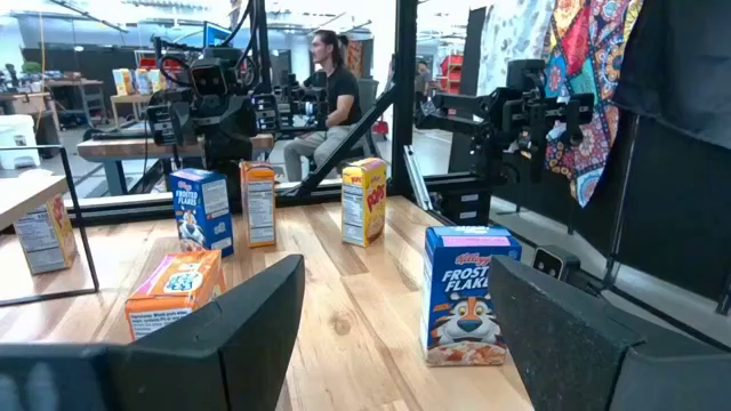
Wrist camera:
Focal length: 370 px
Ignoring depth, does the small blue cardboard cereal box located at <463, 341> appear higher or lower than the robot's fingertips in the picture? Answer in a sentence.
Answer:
In the picture, the small blue cardboard cereal box located at <463, 341> appears lower than the robot's fingertips.
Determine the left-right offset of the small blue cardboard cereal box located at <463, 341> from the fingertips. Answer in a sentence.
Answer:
The lateral offset of the small blue cardboard cereal box located at <463, 341> from the gripper fingertips is 0.075 m to the right.
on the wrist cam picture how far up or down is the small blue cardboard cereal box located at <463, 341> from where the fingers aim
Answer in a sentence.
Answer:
The TCP, moving up or down in the tool frame to center on the small blue cardboard cereal box located at <463, 341>, needs to go 0.170 m down.
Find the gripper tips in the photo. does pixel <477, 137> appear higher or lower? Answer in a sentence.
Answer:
In the photo, pixel <477, 137> appears higher than the gripper tips.
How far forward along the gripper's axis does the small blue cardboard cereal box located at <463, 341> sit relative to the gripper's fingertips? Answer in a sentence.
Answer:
Moving straight along its axis, the tool tip reaches the level of the small blue cardboard cereal box located at <463, 341> after 0.174 m.
